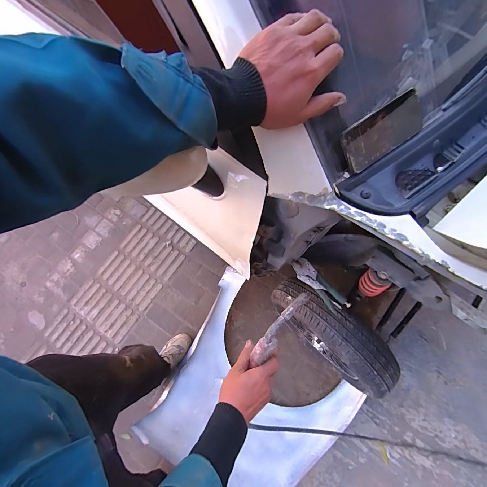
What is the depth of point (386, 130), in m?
0.42
